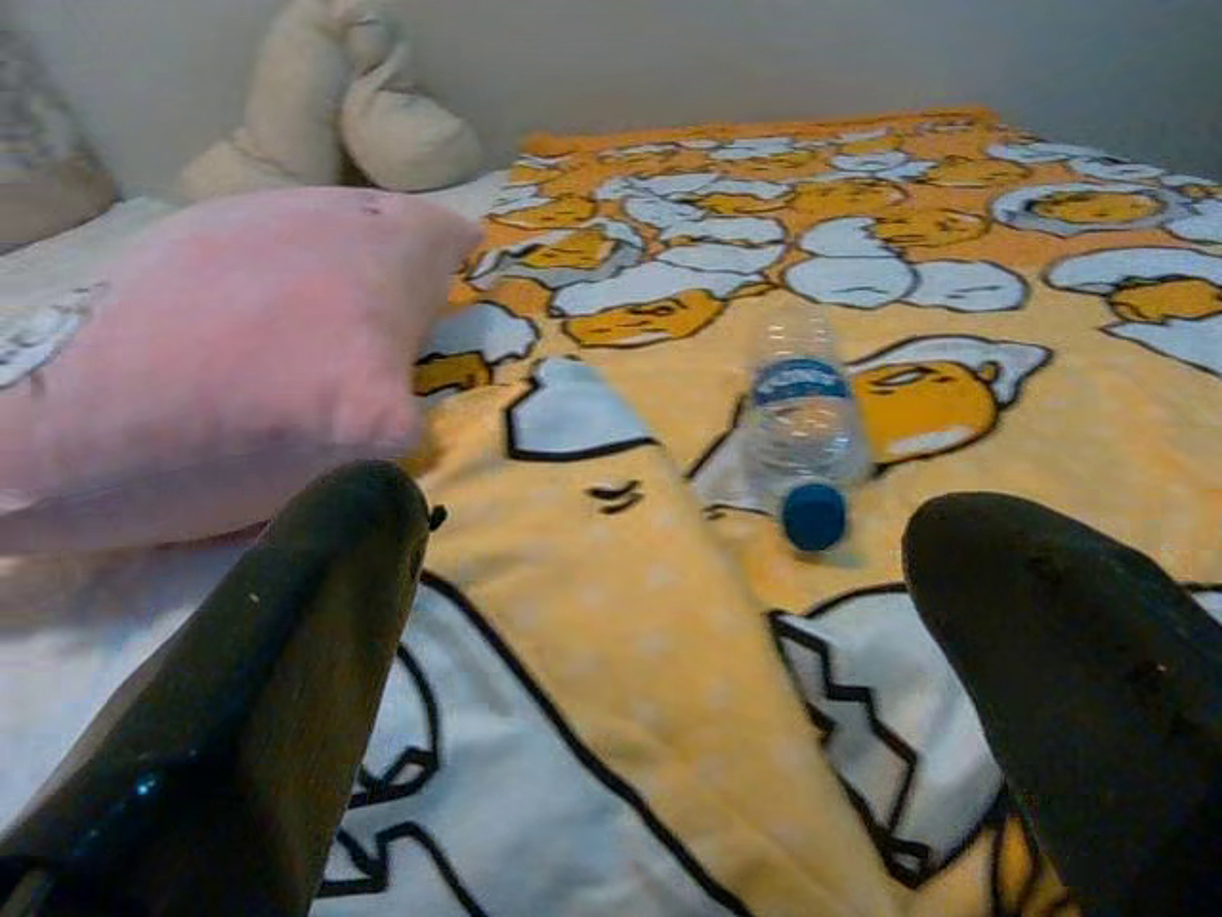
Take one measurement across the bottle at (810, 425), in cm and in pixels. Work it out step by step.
True size ≈ 5.4 cm
Edge pixels: (749, 425), (862, 425)
Size in the image = 862 - 749 = 113 px
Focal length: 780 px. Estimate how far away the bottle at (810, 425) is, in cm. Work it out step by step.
Distance from the camera = focal length · true size / size in the image = 780 · 5.4 / 113 = 37.3 cm
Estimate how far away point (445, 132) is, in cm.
117.4
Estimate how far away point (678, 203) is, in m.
0.91
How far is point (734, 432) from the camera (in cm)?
44.2
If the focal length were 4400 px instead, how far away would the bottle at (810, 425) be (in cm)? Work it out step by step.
Distance from the camera = focal length · true size / size in the image = 4400 · 5.4 / 113 = 210.3 cm
